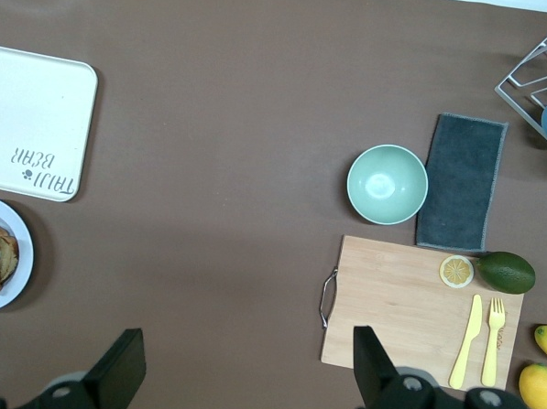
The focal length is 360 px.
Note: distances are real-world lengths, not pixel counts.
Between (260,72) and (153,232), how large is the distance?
0.36 meters

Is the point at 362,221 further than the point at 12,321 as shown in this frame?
No

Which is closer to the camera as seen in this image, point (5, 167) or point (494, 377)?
point (494, 377)

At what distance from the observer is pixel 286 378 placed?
2.152ft

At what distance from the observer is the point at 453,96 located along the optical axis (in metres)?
0.63

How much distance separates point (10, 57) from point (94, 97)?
0.598ft

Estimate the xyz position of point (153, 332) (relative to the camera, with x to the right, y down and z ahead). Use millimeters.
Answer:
(-227, 243, 668)

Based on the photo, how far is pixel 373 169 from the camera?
624mm

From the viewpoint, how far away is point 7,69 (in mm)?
668

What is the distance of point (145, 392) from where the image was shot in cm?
67.2

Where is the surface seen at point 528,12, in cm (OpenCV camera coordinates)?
(44.8, -33.9, 61.8)

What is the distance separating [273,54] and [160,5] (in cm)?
23.1

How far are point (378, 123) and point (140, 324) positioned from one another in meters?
0.58

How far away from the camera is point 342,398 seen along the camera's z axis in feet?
2.13

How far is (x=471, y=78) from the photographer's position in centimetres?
62.6

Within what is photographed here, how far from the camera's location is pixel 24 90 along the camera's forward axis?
66.7 centimetres
